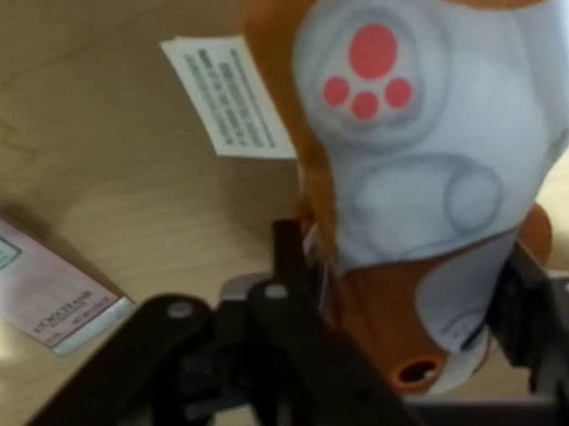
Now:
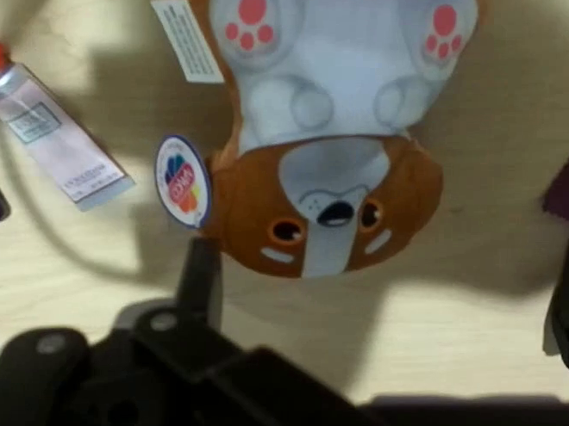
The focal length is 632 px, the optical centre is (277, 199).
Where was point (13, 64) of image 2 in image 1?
out of view
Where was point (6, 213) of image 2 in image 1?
out of view
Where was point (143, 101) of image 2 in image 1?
[135, 193]
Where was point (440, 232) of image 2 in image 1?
hidden
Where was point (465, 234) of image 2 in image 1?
hidden
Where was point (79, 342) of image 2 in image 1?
on the gripper
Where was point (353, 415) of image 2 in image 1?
on the gripper
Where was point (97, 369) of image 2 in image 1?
on the gripper
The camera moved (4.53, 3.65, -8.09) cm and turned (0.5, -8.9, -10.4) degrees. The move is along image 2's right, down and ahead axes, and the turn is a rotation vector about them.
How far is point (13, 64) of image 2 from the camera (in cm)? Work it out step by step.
Same point in image 1: out of view, so can't triangulate
Estimated depth ≈ 25.4 cm
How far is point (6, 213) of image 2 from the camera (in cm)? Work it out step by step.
Same point in image 1: out of view, so can't triangulate
Estimated depth ≈ 29.4 cm
